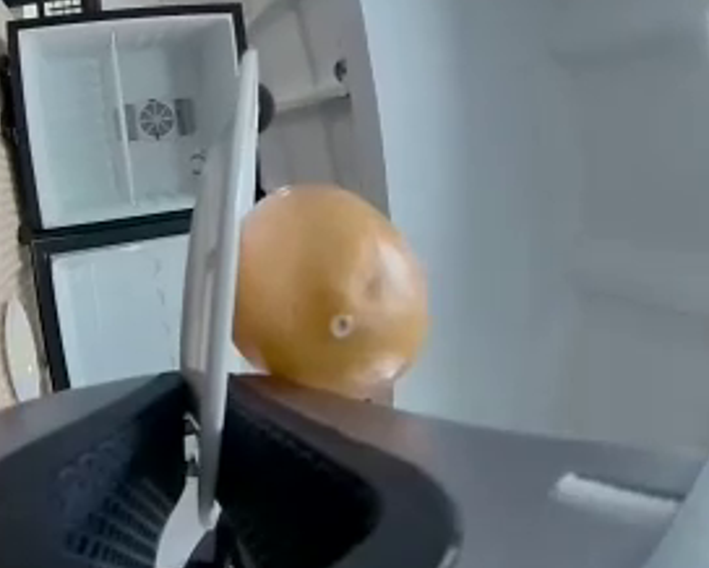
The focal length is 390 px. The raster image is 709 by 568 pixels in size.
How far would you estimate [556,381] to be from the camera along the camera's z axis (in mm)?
3077

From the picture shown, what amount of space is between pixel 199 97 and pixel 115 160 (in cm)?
25.4

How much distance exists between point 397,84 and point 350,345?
1.888 metres

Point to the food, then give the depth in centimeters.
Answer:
(332,287), 11.5 centimeters

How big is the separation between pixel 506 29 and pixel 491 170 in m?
0.842

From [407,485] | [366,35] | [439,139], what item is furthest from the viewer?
[439,139]

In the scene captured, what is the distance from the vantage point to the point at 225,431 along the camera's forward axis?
0.339 feet

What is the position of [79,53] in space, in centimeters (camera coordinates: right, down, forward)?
(-57.9, -49.7, 61.1)

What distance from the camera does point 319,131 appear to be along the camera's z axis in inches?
143.84

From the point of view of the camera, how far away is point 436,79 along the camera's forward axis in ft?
6.153

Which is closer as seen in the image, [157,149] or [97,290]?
[97,290]

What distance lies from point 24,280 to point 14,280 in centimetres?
5.9

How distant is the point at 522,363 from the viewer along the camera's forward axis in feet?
9.621

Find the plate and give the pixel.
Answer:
[220,227]

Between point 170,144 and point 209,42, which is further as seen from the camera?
point 170,144

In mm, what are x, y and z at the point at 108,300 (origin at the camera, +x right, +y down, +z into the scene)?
(-405, 46, 584)

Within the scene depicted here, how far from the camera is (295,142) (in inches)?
142.34

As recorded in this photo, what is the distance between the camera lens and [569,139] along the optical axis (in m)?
2.577

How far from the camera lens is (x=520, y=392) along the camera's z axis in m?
3.027
